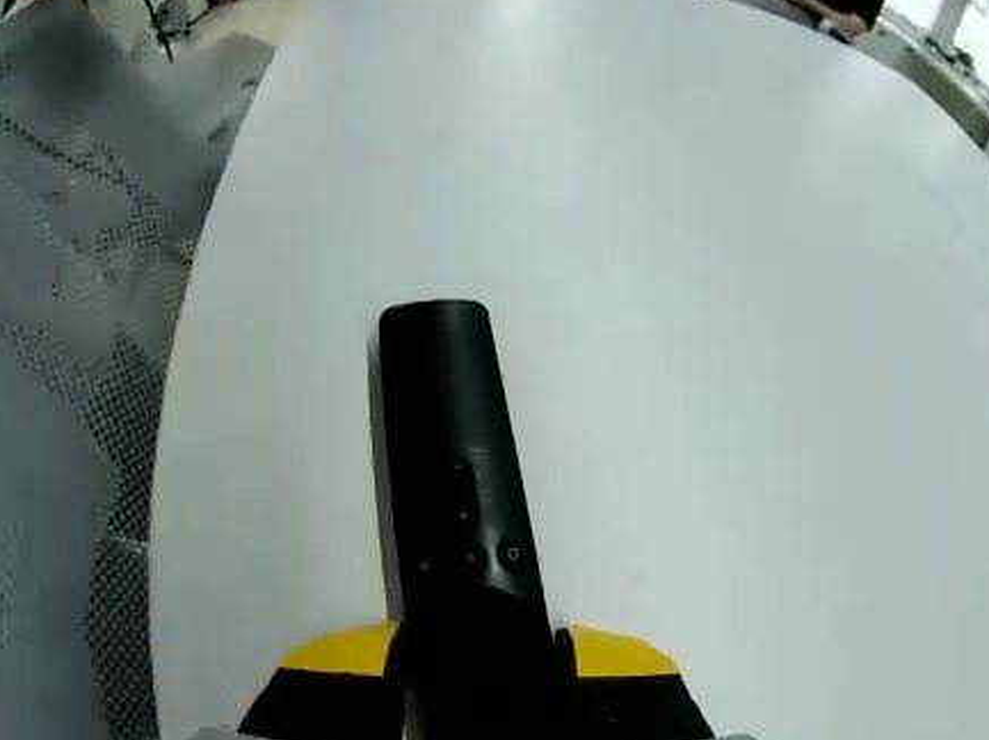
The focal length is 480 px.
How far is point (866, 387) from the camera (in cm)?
16.8
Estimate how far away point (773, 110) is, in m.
0.286
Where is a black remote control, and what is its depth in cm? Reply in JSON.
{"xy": [476, 631], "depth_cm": 10.5}
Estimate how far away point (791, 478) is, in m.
0.149
